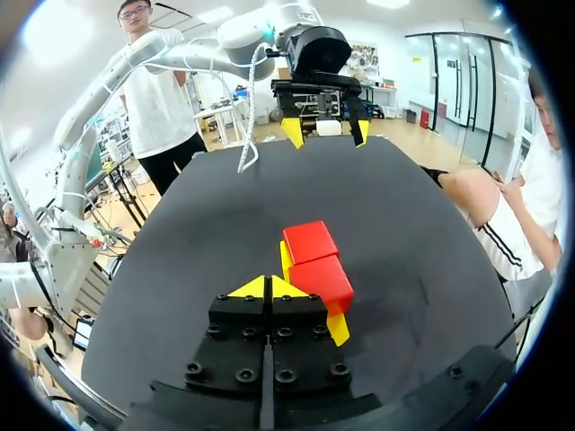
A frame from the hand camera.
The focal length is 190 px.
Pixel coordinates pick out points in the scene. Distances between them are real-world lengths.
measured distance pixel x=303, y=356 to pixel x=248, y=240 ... 24.2 centimetres
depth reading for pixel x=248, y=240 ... 28.5 centimetres
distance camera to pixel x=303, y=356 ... 4.9 centimetres
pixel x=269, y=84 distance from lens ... 335.8 centimetres
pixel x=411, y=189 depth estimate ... 32.3 centimetres
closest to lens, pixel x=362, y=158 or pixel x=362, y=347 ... pixel x=362, y=347
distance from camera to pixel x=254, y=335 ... 6.1 centimetres
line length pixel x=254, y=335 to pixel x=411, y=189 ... 40.5 centimetres
